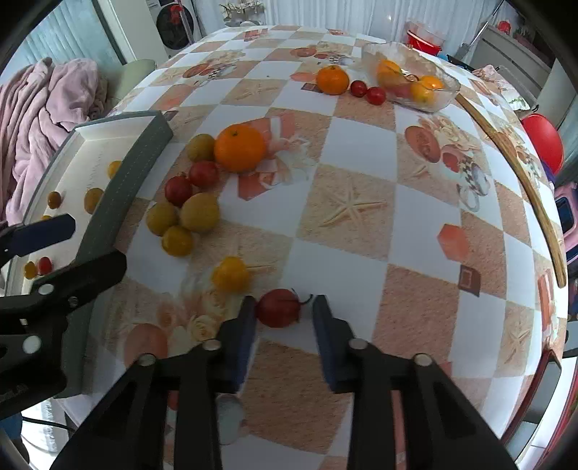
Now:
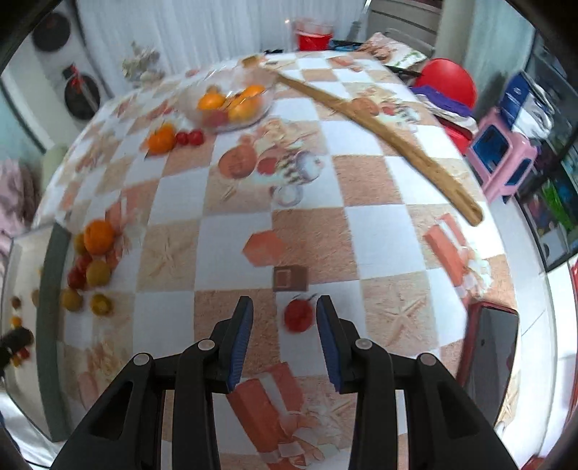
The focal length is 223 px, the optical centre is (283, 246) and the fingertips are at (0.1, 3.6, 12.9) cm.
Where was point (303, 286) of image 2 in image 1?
[477, 292]
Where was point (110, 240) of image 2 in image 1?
[256, 158]
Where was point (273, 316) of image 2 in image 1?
[454, 313]
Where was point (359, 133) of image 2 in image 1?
[508, 168]
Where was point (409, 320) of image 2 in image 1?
[519, 346]
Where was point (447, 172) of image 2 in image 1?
[555, 235]
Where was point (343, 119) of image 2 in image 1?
[496, 148]
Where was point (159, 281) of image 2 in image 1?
[336, 235]
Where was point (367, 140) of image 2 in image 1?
[513, 178]
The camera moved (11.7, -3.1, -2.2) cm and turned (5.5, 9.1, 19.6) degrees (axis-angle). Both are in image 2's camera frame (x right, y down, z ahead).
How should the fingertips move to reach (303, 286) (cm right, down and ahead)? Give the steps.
In image 1: (477, 292)
Lens distortion: too large to triangulate
Estimated depth ≈ 16.2 cm
Right of the camera = (x - centre x) * depth / focal length = (303 - 283) * 16.2 / 223 = 1.5 cm
Down from the camera = (y - centre y) * depth / focal length = (286 - 246) * 16.2 / 223 = 2.9 cm
Offset = (right, down, depth) - fingertips = (1.5, 2.9, 16.2) - (0.1, 3.6, 12.9) = (1.4, -0.7, 3.3) cm
Between the fingers? no
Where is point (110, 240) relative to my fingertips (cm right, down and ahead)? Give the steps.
In image 1: (256, 158)
Lens distortion: too large to triangulate
Estimated depth ≈ 17.7 cm
Right of the camera ≈ -17.7 cm
Down from the camera ≈ -0.7 cm
Offset = (right, down, depth) - fingertips = (-17.7, -0.7, 17.7) - (0.1, 3.6, 12.9) = (-17.8, -4.3, 4.8) cm
Between the fingers? no
